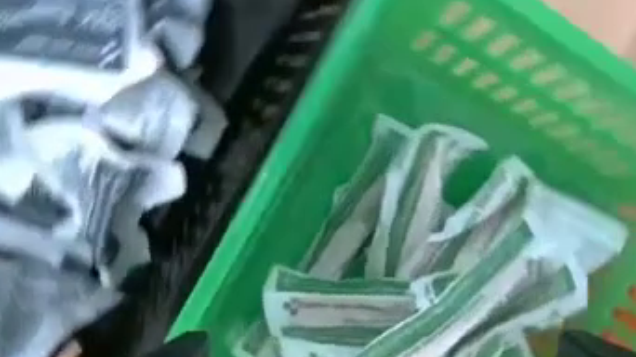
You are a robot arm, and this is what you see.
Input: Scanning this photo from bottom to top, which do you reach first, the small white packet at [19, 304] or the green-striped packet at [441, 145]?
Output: the small white packet
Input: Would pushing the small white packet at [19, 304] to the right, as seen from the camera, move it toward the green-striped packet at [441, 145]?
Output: yes
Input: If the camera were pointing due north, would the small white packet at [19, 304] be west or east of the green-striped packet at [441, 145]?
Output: west
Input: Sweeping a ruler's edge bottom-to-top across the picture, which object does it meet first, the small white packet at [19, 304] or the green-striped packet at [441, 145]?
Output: the small white packet
